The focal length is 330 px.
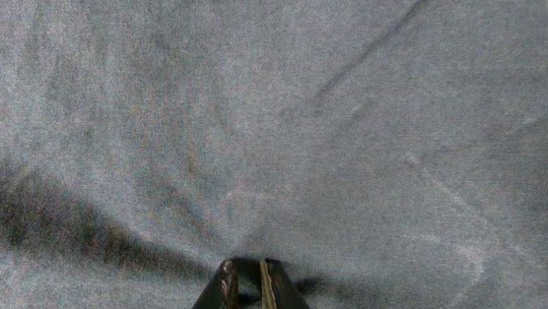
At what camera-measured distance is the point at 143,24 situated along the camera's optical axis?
0.08 m

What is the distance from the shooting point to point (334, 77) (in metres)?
0.08

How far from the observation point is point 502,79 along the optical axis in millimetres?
78

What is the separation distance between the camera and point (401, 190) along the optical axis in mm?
85

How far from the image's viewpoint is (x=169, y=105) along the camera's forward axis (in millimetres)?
87

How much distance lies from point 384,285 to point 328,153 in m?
0.04

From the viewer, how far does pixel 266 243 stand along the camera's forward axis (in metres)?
0.09

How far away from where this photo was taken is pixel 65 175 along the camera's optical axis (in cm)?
9.4

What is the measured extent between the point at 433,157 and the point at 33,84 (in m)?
0.11

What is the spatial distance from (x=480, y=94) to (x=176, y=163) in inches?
3.06

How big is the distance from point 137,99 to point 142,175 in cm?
2.1

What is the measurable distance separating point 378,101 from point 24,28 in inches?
3.82

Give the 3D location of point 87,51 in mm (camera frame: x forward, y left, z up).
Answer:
(86, 51, 28)

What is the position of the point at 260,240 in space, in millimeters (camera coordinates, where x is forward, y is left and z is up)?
(91, 4, -24)

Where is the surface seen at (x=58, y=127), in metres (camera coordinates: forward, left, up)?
(0.092, 0.063, 0.008)

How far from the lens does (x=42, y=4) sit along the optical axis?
8.5cm

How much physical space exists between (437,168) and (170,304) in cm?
8.6

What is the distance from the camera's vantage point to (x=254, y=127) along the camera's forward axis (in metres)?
0.09
